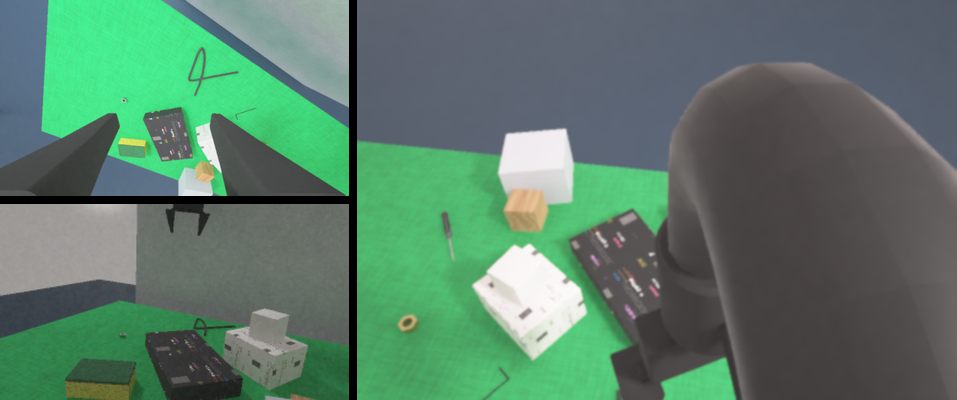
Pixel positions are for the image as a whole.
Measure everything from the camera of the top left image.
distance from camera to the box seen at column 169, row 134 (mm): 479
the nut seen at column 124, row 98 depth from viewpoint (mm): 448
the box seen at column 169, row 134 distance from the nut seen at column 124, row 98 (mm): 202
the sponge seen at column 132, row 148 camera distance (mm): 528
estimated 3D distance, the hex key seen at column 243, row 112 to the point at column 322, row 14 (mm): 301
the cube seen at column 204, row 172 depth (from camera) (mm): 565
